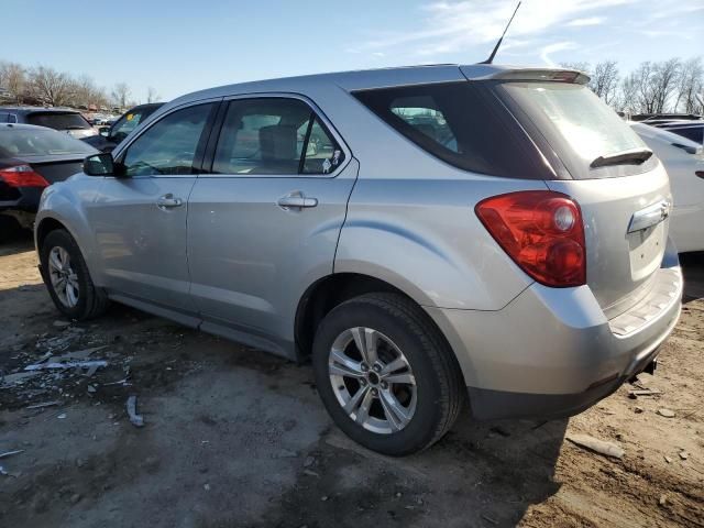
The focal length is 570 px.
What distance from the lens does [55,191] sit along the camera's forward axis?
449 cm

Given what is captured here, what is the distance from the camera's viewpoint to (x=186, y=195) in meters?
3.36

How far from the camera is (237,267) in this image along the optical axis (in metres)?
3.12

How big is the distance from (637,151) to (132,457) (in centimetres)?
280

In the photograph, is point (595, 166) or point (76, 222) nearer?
point (595, 166)

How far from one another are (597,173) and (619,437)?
1394mm

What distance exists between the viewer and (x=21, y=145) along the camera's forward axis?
285 inches

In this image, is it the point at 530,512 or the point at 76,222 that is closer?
the point at 530,512

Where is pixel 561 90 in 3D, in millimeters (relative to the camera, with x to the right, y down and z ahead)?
(966, -798, 2605)

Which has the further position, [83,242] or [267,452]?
[83,242]

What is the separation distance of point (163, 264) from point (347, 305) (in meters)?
1.55

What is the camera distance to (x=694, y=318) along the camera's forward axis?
4.40 metres

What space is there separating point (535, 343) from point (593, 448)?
3.24ft

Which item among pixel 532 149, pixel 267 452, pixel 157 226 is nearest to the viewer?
pixel 532 149

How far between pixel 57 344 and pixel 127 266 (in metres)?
0.85

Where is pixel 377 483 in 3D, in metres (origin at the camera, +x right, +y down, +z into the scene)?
(0.11, 0.97, 2.50)

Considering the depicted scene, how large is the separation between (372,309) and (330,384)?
525 mm

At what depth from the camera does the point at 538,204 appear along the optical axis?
2.10 metres

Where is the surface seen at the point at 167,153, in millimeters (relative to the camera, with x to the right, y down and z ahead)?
(-1196, -718, 3672)

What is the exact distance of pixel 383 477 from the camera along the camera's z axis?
8.33 feet

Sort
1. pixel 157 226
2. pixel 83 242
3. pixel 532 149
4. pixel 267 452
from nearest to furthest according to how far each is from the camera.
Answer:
pixel 532 149 → pixel 267 452 → pixel 157 226 → pixel 83 242

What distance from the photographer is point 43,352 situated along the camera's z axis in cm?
401

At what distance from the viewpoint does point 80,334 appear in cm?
432
